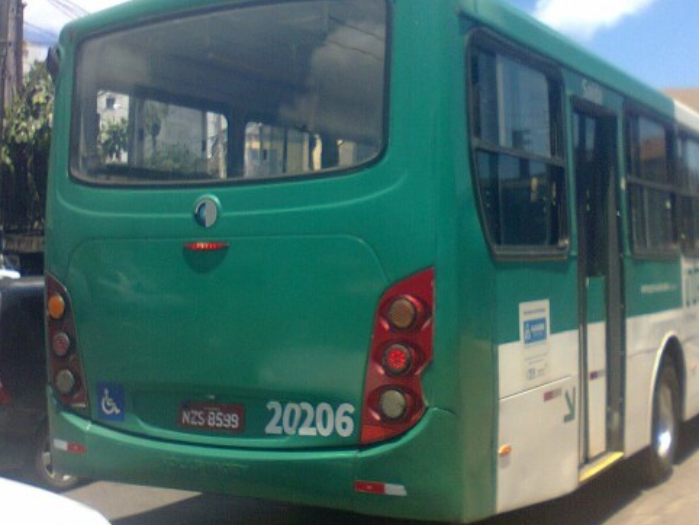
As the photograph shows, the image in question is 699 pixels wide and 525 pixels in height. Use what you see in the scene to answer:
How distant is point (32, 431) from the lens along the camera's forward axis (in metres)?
7.18

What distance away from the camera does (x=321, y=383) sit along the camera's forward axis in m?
4.62

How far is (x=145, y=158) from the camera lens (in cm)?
536

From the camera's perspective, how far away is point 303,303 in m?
4.69

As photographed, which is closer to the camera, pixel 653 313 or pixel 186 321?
pixel 186 321

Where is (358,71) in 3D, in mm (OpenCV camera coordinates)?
(47, -948, 4703)

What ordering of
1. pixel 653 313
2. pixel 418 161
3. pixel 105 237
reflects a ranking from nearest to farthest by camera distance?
pixel 418 161 → pixel 105 237 → pixel 653 313

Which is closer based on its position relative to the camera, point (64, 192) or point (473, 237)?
point (473, 237)

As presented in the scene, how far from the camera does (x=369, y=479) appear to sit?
450 centimetres

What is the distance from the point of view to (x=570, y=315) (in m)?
5.79

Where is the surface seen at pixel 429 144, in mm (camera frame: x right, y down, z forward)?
(380, -557, 4461)

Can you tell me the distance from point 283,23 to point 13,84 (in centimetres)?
982

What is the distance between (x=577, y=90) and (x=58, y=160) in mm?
3260

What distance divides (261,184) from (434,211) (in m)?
0.97

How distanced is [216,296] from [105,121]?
1419 mm

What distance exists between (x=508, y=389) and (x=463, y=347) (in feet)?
1.91

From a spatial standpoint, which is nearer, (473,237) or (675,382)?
(473,237)

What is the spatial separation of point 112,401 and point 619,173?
385 cm

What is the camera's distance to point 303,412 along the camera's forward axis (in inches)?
185

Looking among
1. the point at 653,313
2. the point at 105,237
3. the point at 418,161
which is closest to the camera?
the point at 418,161

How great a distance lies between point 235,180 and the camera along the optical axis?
499 cm

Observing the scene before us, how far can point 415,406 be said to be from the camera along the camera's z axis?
4.44 metres

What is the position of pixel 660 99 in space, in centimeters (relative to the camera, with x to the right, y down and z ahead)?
(260, -136, 788)
